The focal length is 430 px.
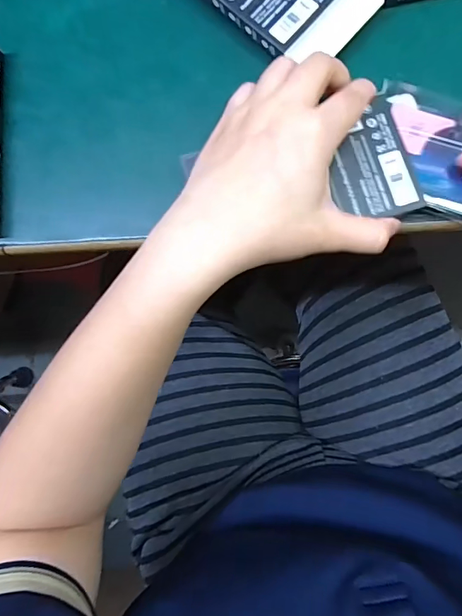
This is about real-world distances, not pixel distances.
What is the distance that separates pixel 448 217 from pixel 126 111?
22.3 cm

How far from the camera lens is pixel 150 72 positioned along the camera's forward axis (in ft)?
0.934

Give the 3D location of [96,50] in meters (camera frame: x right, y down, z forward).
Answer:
(-0.095, -0.186, 0.291)

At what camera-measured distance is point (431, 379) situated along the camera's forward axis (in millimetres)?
393

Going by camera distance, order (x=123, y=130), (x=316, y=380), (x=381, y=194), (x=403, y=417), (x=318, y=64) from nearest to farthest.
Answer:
(x=318, y=64) < (x=381, y=194) < (x=123, y=130) < (x=403, y=417) < (x=316, y=380)

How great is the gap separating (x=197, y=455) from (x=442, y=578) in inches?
10.74

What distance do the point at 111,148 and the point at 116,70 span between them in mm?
61

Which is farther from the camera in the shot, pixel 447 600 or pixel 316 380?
pixel 316 380

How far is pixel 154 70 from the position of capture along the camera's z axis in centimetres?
28.4

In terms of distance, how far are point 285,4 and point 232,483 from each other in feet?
1.347

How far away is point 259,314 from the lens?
0.926 meters

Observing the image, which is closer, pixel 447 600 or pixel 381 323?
pixel 447 600

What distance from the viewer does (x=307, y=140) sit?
20.4cm

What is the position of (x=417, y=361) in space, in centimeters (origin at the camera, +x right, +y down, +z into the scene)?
(17.6, 4.6, 39.7)

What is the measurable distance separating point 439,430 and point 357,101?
12.10 inches

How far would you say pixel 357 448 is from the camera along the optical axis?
1.391 feet

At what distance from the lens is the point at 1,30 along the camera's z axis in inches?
11.66

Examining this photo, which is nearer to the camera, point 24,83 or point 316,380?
point 24,83

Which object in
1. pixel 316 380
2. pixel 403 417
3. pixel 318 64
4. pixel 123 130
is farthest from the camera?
pixel 316 380

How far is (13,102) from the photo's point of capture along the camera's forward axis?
297 mm

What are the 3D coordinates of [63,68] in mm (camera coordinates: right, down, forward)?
(-118, -172, 292)

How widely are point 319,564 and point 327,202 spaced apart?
8.01 inches

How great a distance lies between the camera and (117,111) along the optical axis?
284mm
